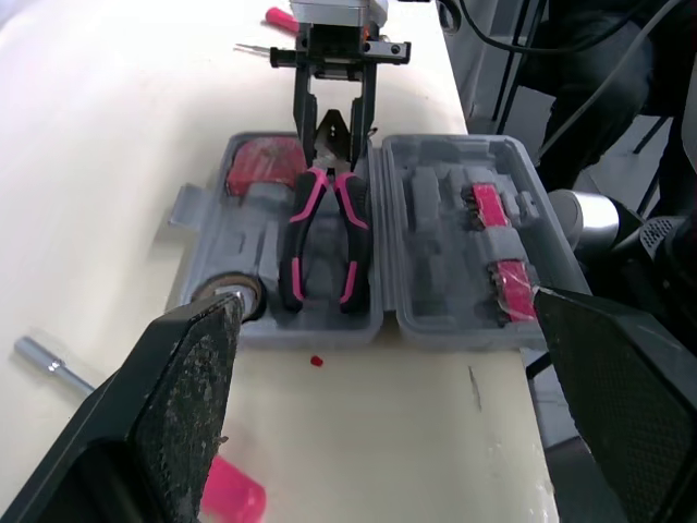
Prompt: Find the real distance, not the image one, between pixel [447, 101] and pixel [649, 247]. Measure in mm.
Response: Estimated: 230 mm.

Prompt: Give the depth of pixel [210, 439] relative to the camera. Measure in mm.
Response: Depth: 80 mm.

Prompt: What is the direct line distance between pixel [173, 122] and pixel [210, 439], in mm?
Response: Around 370 mm.

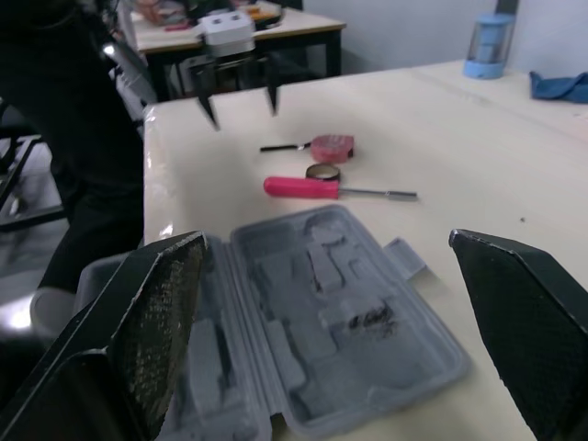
Prompt: Find the real distance, not the image one, between pixel [53, 322] and pixel [223, 333]. Measure in mm.
Response: Estimated: 233 mm.

Prompt: Give the depth of pixel [85, 278] relative to the camera. Measure in mm.
Response: Depth: 303 mm.

Prompt: What is the direct line distance between pixel [424, 399] and pixel [85, 278], in mm?
Response: Around 278 mm.

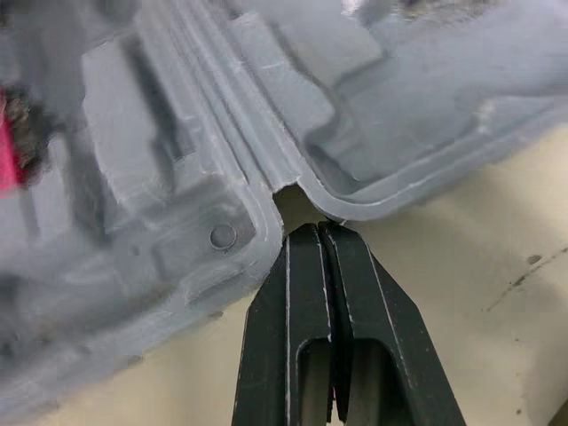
Prompt: Find the real distance, not the image one, between pixel [310, 30] and pixel [501, 19]. Measure in mm.
Response: Estimated: 61 mm.

Prompt: Give the depth of pixel [344, 358] relative to the camera. Measure in mm.
Response: Depth: 60 mm.

Prompt: What is the direct line distance between pixel [506, 13] and pixel [247, 138], in mm?
Response: Around 92 mm.

